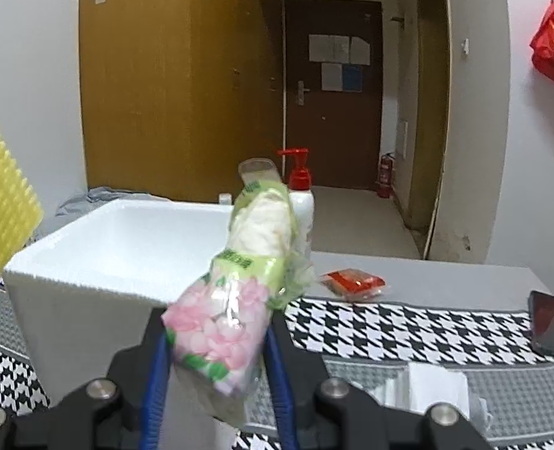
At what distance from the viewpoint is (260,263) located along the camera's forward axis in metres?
0.11

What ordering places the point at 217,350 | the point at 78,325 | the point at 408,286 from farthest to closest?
the point at 408,286, the point at 78,325, the point at 217,350

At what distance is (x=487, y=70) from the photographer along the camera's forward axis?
133.5cm

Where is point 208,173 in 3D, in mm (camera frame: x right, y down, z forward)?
(-330, -254, 1775)

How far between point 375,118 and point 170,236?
3.77m

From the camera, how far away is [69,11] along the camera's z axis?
1.31m

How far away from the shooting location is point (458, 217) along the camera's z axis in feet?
5.75

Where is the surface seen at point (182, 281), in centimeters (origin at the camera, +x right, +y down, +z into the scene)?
(-9.7, 5.8, 37.1)

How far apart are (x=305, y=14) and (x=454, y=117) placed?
2.42 meters

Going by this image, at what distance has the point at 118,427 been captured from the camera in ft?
0.21

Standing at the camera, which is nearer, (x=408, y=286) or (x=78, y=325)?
(x=78, y=325)

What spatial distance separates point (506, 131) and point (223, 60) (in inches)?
55.34

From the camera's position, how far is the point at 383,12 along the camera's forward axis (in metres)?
3.34

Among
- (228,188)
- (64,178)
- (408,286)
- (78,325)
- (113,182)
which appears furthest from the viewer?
(228,188)

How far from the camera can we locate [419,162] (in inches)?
108.42

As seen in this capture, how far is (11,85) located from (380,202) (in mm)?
3300

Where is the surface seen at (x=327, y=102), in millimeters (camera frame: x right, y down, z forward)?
(562, -1295, 3788)

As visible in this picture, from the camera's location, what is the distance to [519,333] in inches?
16.65

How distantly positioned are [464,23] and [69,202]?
2167 mm

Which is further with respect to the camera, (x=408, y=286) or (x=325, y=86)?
(x=325, y=86)

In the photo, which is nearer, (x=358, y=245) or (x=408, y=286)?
(x=408, y=286)

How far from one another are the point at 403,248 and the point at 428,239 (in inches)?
15.45

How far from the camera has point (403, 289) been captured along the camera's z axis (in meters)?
0.54
